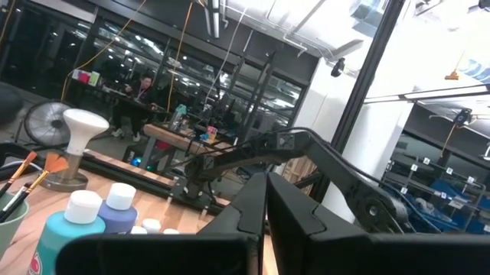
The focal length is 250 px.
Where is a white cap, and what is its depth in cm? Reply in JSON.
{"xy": [86, 199], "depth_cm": 24.6}
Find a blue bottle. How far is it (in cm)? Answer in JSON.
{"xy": [75, 222], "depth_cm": 24.4}
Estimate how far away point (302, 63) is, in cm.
438.4
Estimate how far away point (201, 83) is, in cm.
396.1
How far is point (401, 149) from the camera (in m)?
3.980
